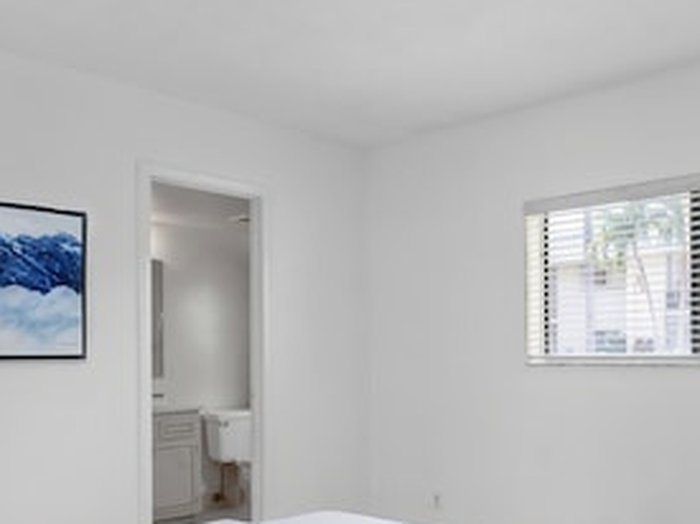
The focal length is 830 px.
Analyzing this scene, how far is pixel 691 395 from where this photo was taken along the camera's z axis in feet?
11.8

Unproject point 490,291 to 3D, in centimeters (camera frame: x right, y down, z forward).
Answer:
(79, 16, 467)

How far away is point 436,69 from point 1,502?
2775 mm

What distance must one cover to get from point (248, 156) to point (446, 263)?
125 cm

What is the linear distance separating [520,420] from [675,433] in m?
0.97

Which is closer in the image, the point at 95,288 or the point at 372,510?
the point at 95,288

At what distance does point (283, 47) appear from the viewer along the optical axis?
392 centimetres

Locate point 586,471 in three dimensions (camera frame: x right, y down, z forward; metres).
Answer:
(1.20, 1.07, 4.04)

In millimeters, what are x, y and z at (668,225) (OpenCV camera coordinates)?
(1527, -189, 3869)

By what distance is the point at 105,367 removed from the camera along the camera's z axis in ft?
14.4

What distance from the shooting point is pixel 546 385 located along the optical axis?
430 cm

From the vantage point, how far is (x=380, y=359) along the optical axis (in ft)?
17.4

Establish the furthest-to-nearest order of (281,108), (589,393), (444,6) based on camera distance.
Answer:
1. (281,108)
2. (589,393)
3. (444,6)

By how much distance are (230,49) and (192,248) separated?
132 inches

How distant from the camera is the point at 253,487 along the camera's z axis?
193 inches

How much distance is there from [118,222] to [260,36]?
49.4 inches

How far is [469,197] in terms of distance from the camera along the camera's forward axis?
15.9 feet

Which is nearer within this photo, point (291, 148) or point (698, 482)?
point (698, 482)

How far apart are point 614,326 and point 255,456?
2.18m

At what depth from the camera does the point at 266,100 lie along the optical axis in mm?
4696

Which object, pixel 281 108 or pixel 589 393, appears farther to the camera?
pixel 281 108

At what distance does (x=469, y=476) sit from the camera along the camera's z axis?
183 inches

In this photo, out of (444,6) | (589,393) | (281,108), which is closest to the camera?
(444,6)
